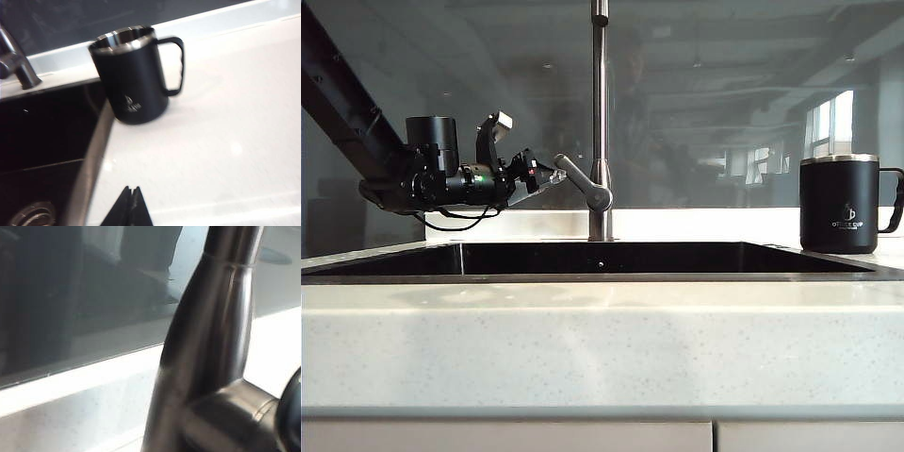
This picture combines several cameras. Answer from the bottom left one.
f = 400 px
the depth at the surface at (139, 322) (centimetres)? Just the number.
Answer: 27.7
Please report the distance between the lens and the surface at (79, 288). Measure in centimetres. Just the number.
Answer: 22.7
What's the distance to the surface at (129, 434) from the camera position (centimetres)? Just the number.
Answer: 27.6
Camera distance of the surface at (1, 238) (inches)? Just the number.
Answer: 7.4
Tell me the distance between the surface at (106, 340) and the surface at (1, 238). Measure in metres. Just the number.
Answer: 0.095
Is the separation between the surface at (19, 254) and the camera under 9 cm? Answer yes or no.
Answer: no
